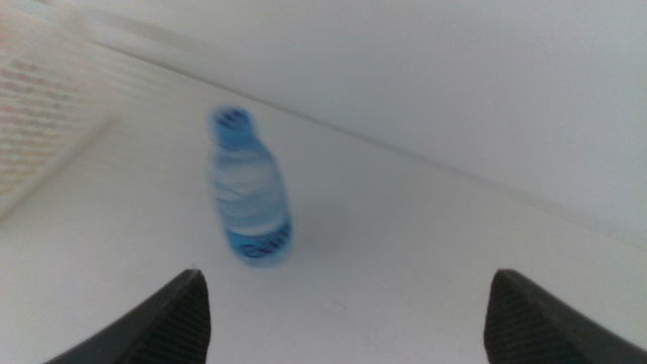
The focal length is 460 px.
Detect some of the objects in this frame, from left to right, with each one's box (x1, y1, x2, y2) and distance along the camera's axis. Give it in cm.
white basket: [0, 0, 109, 216]; 49.1 cm
blue plastic bottle: [208, 107, 291, 266]; 38.0 cm

